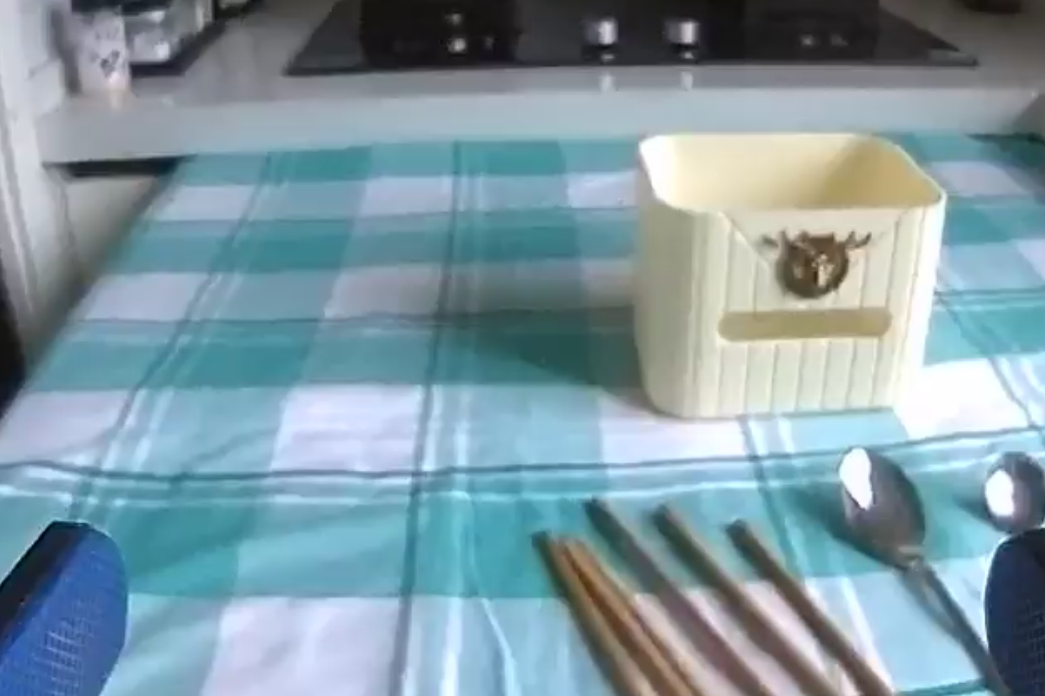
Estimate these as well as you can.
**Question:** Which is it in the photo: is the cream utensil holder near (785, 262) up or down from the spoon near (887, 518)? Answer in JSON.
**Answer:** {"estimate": "up"}

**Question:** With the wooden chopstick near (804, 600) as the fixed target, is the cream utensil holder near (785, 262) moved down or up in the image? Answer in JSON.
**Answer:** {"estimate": "down"}

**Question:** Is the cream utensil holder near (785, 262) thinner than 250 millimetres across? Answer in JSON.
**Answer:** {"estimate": true}

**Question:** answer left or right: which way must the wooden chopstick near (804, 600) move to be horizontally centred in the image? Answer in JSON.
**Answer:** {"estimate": "left"}

